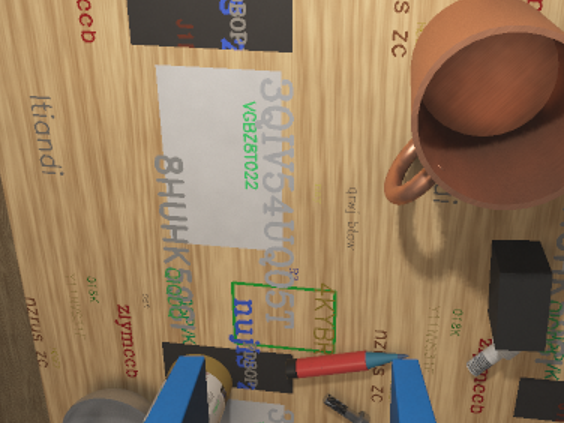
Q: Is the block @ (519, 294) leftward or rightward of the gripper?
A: right
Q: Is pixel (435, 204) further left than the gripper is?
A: no
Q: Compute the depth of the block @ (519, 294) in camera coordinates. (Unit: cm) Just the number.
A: 36.9
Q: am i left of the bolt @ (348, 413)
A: yes
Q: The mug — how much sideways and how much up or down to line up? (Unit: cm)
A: right by 10.5, up by 1.2
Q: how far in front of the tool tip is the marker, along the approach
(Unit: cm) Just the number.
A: 25.5
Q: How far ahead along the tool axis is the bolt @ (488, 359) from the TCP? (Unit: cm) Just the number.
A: 24.1
